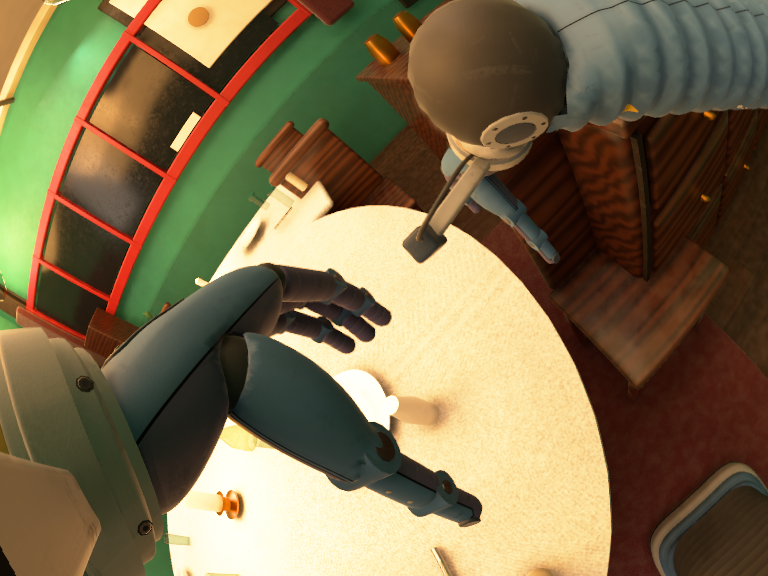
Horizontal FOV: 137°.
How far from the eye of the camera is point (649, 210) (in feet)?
1.557

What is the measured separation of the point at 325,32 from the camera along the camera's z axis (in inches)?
85.89

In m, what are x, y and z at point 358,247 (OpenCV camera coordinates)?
(-0.087, -0.139, 1.092)

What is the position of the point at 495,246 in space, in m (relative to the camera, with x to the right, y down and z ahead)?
(0.592, -0.220, 1.626)

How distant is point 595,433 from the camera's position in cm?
40.5

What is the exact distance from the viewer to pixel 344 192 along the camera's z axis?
177.2cm

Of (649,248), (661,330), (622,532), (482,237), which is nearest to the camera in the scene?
(649,248)

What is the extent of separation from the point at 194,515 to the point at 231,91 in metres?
2.982

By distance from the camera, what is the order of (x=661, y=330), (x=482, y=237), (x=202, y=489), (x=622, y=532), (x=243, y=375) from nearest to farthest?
1. (x=243, y=375)
2. (x=661, y=330)
3. (x=622, y=532)
4. (x=202, y=489)
5. (x=482, y=237)

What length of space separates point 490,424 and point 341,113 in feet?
9.566

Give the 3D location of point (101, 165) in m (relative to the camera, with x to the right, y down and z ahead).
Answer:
(-2.585, -1.121, 1.977)

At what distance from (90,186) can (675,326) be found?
3.941 meters

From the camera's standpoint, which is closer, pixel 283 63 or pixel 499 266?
pixel 499 266

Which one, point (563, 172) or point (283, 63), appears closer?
point (563, 172)

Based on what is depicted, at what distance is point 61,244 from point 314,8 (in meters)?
3.358

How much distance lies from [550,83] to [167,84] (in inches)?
120.09

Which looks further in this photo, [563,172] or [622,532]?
[622,532]

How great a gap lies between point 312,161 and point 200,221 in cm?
186.3

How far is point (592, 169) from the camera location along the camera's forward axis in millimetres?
524

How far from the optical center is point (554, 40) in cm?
10.2

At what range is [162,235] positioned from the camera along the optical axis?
2.720 m

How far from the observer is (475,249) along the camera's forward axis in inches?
29.45

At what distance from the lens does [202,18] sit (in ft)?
5.344
